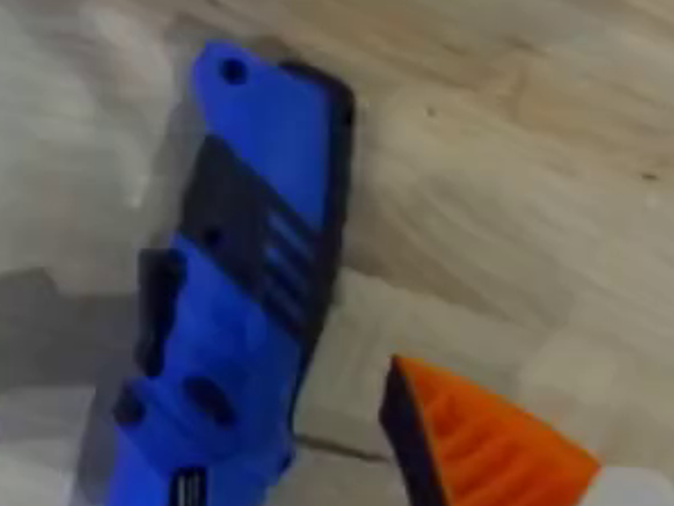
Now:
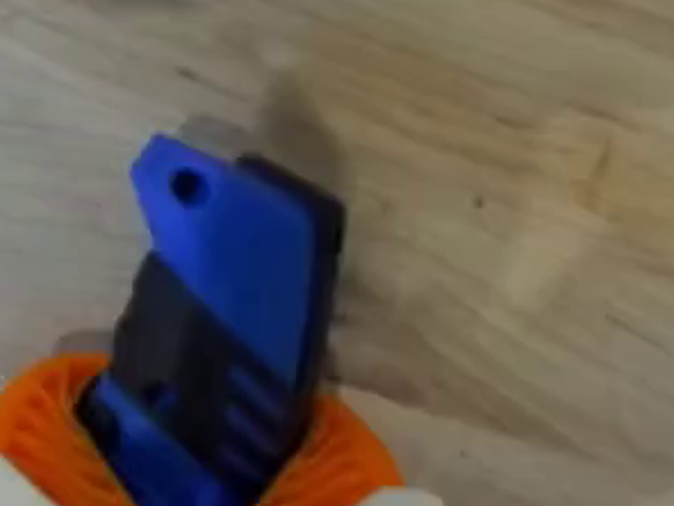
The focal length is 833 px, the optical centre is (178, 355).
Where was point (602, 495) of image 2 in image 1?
[519, 349]
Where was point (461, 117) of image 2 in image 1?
[419, 45]
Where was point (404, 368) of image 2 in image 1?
[374, 246]
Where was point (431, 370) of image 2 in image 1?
[394, 248]
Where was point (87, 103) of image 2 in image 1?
[132, 24]
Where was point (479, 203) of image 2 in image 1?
[431, 113]
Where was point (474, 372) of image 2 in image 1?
[427, 250]
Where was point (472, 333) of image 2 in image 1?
[425, 218]
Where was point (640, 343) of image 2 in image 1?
[547, 226]
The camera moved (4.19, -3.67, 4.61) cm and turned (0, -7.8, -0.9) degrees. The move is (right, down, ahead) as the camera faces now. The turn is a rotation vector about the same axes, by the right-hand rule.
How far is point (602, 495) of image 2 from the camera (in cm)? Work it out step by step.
Match in image 1: (519, 349)
Lens distortion: small
Without the rotation = (519, 349) rotated by (0, 7.8, 0.9) degrees = (660, 355)
Parallax in y = 355 - 495 = -140 px
Pixels from centre = 355 - 355 = 0 px
Depth = (focal length × move down - pixels from centre × move ahead) / parallax = (833 × (-3.67) - 0 × 4.61) / (-140) = (-3057.11 - 0) / (-140) = -3057.11 / (-140) = 21.8 cm
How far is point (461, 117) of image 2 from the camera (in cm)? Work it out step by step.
Match in image 1: (419, 45)
Lens distortion: small
Without the rotation = (419, 45) rotated by (0, 7.8, 0.9) degrees = (553, 34)
Parallax in x = 553 - 461 = 92 px
Pixels from centre = 553 - 178 = 375 px
Depth = (focal length × move right - pixels from centre × move ahead) / parallax = (833 × 4.19 - 375 × 4.61) / 92 = (3490.27 - 1728.75) / 92 = 1761.52 / 92 = 19.1 cm
